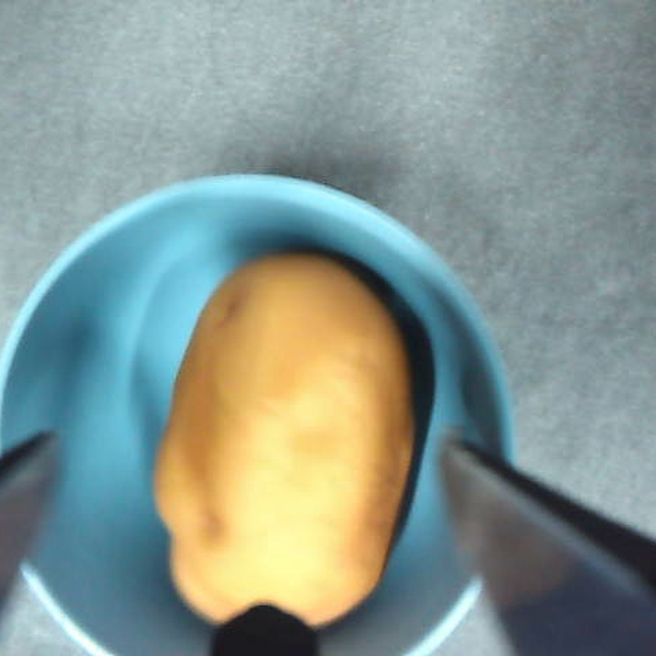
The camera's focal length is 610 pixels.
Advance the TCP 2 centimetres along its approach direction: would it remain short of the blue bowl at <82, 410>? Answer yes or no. Yes.
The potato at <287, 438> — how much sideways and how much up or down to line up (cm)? Right: 0.7 centimetres, up: 0.1 centimetres.
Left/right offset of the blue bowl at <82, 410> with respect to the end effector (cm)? Left: 5.0 centimetres.
